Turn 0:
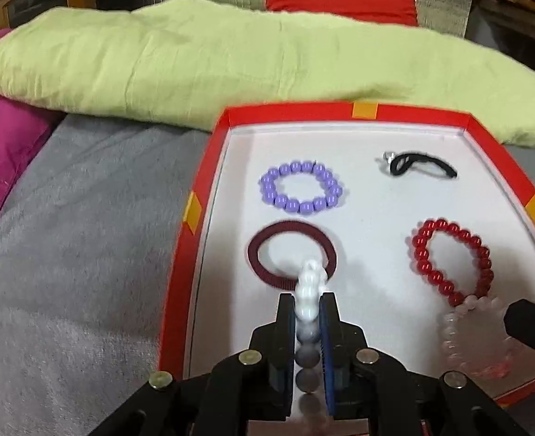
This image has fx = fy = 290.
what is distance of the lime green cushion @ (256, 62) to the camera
About 245 millimeters
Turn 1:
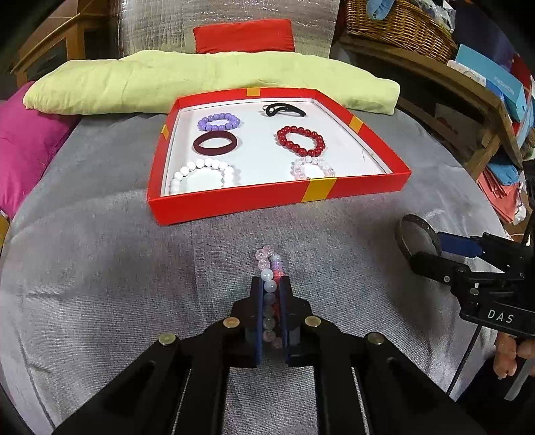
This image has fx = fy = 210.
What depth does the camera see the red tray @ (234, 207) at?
About 161 millimeters
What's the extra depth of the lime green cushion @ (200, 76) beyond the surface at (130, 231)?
About 122 millimeters
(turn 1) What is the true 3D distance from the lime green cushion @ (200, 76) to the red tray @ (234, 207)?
About 284 millimeters
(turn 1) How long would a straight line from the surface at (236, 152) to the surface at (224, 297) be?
About 156 millimeters
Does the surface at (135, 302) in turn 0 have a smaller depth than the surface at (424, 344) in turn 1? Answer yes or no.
No
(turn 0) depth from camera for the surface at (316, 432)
About 101 millimeters
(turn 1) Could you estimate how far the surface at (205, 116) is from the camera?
About 275 millimeters
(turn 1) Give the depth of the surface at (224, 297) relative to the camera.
About 125 millimeters
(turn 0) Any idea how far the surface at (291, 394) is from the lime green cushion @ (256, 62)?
About 264 millimeters
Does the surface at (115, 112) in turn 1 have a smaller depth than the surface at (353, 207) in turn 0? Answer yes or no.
No
